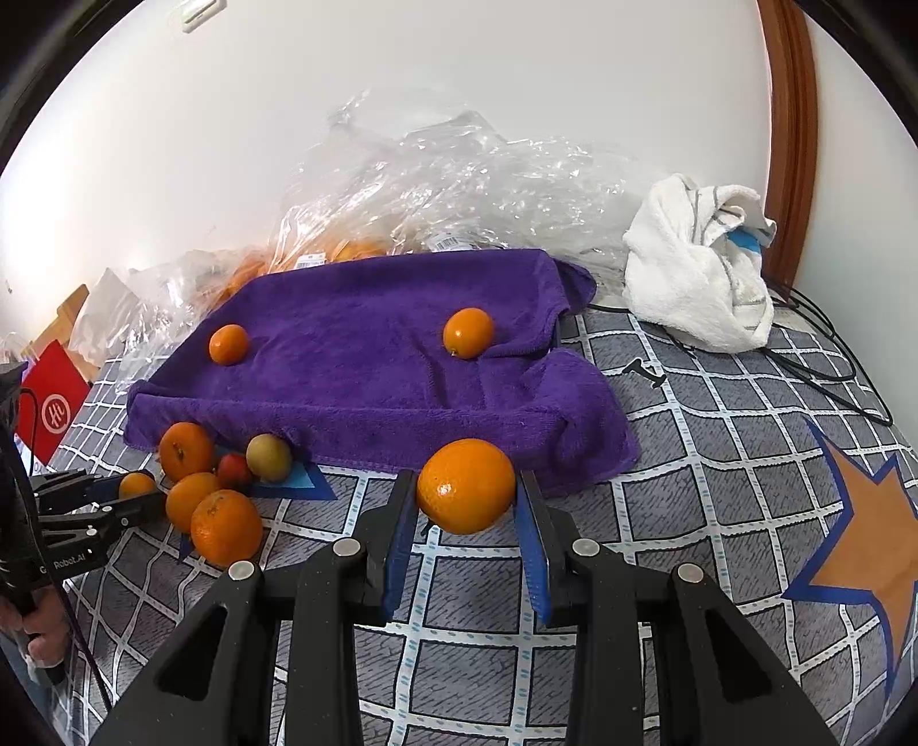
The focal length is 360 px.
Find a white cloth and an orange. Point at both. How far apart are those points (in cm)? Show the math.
White cloth: at (689, 280), depth ~ 19.7 cm
Orange: at (466, 485), depth ~ 10.7 cm
Offset in the image plane ~ 18.3 cm
Depth offset = 19.7 - 10.7 = 9.0 cm
Distance = sqrt(offset in the image plane**2 + depth offset**2) = sqrt(18.3**2 + 9.0**2) = 20.4 cm
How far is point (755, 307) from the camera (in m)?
0.20
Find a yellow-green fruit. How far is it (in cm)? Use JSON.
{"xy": [269, 459], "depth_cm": 17.1}
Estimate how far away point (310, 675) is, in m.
0.04
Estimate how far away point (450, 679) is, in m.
0.10
